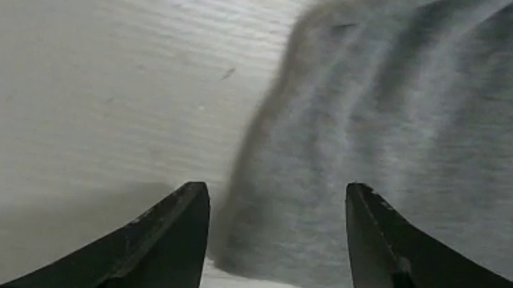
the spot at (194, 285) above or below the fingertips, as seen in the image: below
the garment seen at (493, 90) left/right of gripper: right
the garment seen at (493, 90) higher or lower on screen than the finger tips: higher
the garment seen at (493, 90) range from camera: 20.1 centimeters
